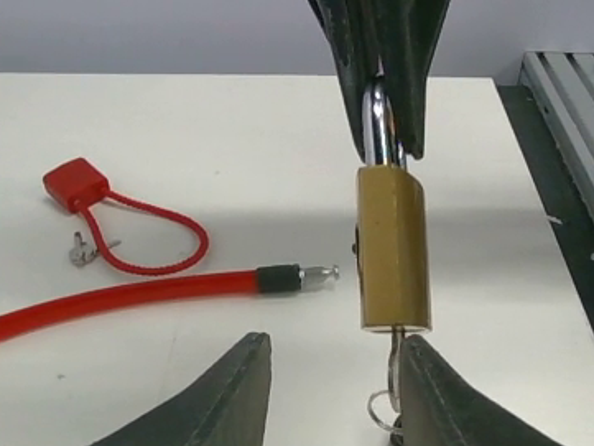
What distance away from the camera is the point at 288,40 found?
2.155ft

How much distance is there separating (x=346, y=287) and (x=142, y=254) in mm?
134

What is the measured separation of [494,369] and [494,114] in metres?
0.287

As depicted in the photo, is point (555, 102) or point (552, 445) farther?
point (555, 102)

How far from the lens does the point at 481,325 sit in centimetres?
35.8

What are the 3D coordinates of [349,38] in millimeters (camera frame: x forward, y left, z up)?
(171, -14, 48)

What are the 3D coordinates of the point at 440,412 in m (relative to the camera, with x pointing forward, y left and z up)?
(0.093, -0.021, -0.028)

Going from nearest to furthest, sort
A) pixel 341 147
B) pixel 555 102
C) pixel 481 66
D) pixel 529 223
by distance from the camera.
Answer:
pixel 529 223 → pixel 341 147 → pixel 555 102 → pixel 481 66

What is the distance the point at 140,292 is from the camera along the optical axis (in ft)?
1.244

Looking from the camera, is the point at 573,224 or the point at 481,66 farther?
the point at 481,66

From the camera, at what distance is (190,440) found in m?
0.084

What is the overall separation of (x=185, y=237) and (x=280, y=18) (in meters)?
0.306

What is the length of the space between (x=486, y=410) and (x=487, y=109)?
0.501 meters

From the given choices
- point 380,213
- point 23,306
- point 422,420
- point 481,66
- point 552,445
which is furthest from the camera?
point 481,66

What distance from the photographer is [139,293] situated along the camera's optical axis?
379mm

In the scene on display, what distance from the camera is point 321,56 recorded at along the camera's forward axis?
665 mm

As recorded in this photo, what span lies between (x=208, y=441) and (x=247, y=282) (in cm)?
29.6

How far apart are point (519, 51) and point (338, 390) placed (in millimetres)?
466

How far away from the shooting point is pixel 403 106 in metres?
0.172

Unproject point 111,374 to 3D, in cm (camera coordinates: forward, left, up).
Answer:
(34.2, 9.8, -8.0)

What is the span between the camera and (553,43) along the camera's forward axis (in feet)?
2.113

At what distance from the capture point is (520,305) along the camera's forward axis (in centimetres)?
37.0

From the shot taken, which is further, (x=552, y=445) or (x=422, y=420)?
(x=422, y=420)
